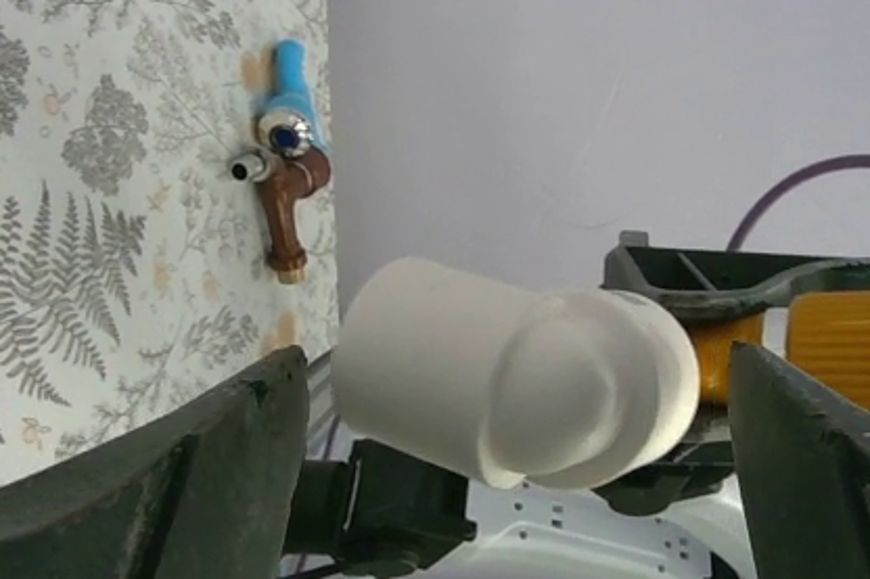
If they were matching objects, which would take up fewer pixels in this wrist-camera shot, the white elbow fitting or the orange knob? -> the orange knob
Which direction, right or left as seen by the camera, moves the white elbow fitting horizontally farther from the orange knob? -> left
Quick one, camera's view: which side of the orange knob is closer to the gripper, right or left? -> left
